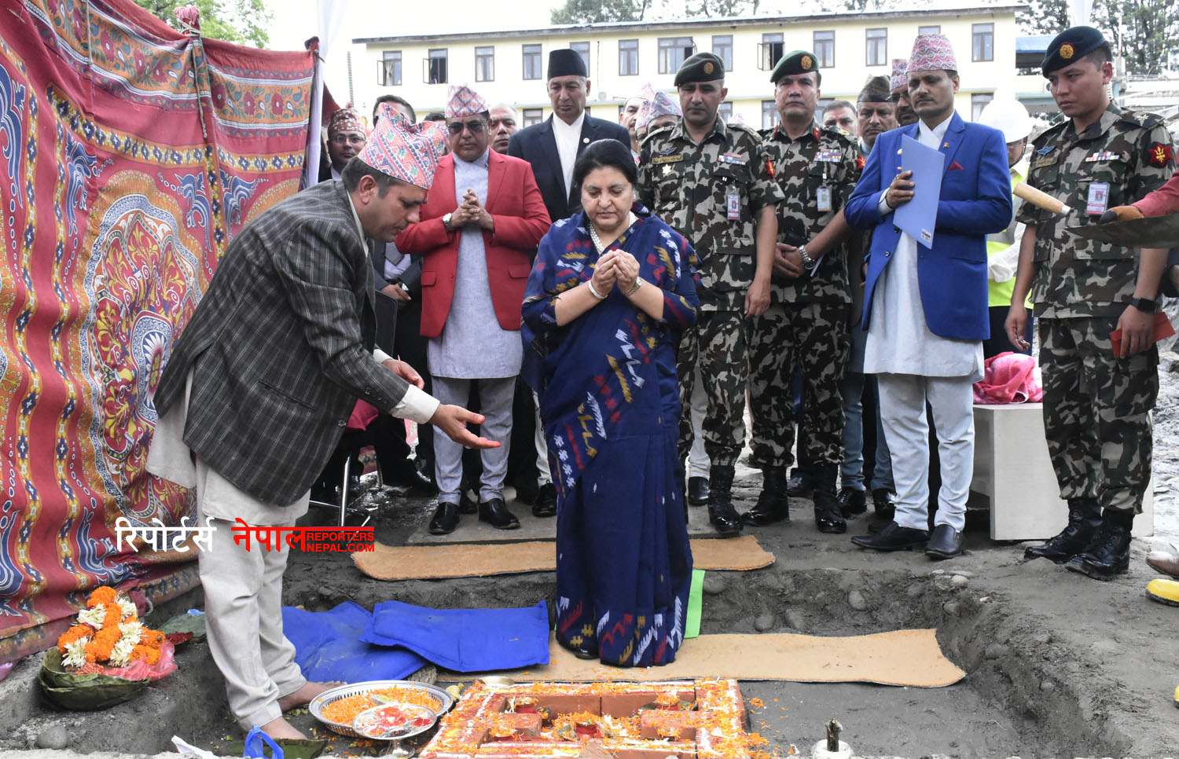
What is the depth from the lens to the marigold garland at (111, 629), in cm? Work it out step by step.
Edge pixels: (58, 638), (165, 638)
Physical size parallel to the image plane ≈ 34.6 cm
Size in the image = 165 − 58 = 107 px
Focal length ≈ 920 px
Depth = focal length × physical size / size in the image = 920 × 34.6 / 107 = 297.5 cm
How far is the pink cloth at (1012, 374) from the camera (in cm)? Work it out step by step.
Edge pixels: (973, 388), (1042, 388)
Physical size parallel to the image plane ≈ 35.0 cm
Size in the image = 1042 − 973 = 69 px
Depth = focal length × physical size / size in the image = 920 × 35.0 / 69 = 466.7 cm
